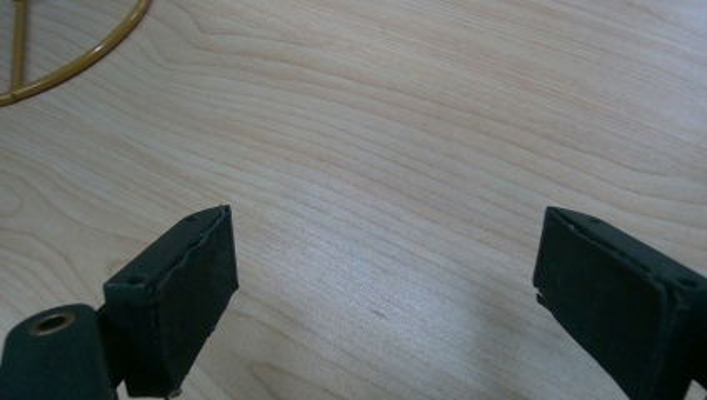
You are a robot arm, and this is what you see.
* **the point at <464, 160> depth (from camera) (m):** 0.145
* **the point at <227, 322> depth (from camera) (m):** 0.122
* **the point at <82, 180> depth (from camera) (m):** 0.152
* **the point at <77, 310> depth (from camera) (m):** 0.060
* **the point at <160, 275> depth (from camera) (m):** 0.063
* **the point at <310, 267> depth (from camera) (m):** 0.129
